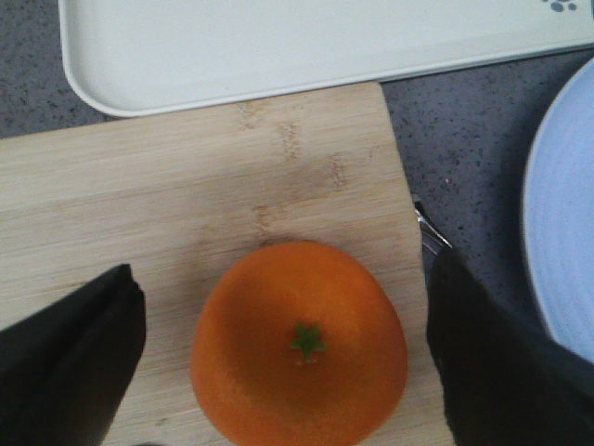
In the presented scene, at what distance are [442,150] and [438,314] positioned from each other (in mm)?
147

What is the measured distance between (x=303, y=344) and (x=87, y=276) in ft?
0.353

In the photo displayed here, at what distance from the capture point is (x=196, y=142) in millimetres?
212

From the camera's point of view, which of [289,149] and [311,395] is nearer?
[311,395]

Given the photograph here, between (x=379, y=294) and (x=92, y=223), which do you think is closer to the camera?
(x=379, y=294)

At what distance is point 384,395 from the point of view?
14.3cm

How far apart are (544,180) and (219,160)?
156mm

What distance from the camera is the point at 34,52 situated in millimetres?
237

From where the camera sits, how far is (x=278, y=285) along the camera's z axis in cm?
14.9

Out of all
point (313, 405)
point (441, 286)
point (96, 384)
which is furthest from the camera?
point (313, 405)

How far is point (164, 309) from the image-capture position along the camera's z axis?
19.4 cm

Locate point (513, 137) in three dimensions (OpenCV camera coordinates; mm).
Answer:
(114, -34, 242)

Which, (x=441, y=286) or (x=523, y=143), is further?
(x=523, y=143)

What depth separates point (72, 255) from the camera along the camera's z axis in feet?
0.647

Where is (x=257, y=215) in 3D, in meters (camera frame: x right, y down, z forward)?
(-0.018, 0.006, 0.206)

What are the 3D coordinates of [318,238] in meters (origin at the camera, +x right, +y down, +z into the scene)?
(0.009, 0.016, 0.205)

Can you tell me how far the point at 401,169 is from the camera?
0.216 meters

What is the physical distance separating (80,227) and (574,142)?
0.793ft

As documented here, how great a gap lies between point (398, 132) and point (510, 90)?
0.068 metres

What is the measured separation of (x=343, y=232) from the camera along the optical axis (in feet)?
0.679

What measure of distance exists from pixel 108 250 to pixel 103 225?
0.011 meters

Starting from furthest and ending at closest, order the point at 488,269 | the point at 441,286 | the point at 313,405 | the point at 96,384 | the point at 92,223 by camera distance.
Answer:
1. the point at 488,269
2. the point at 92,223
3. the point at 313,405
4. the point at 441,286
5. the point at 96,384

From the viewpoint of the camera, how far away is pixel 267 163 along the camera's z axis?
21.2cm
